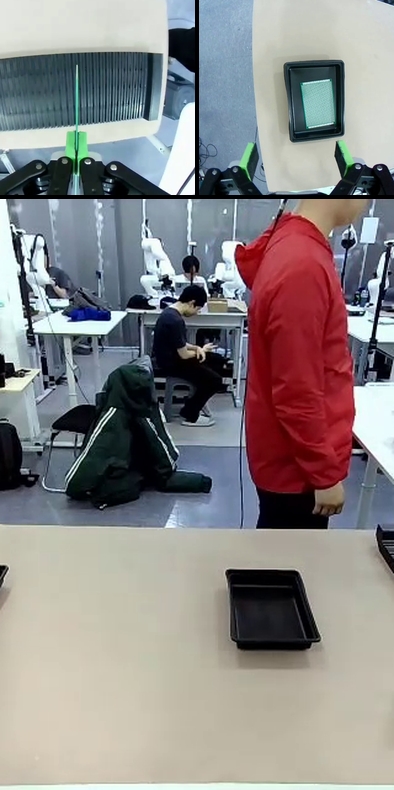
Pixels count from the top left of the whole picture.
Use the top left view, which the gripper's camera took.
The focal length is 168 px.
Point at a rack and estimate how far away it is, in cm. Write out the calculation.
Pixel: (27, 96)
Endpoints: (60, 54), (67, 126)
Apparent span = sqrt((67 - 60)^2 + (126 - 54)^2) = 72 px
Actual span: about 17.7 cm
Depth = focal length * actual span / apparent span = 168 * 17.7 / 72 = 41.3 cm
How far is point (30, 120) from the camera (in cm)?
39.7
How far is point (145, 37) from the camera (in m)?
0.395
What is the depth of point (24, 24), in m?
0.349
